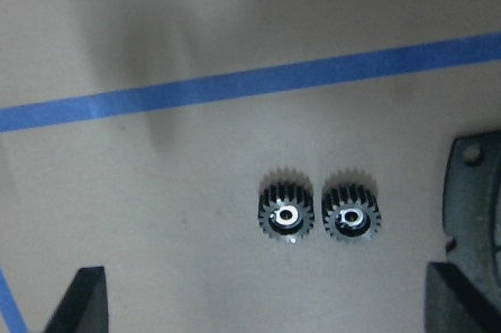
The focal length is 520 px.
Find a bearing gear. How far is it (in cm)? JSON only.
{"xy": [349, 207], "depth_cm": 19.4}
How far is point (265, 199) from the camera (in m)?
0.202
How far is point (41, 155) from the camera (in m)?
0.208
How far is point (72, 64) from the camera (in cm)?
19.2
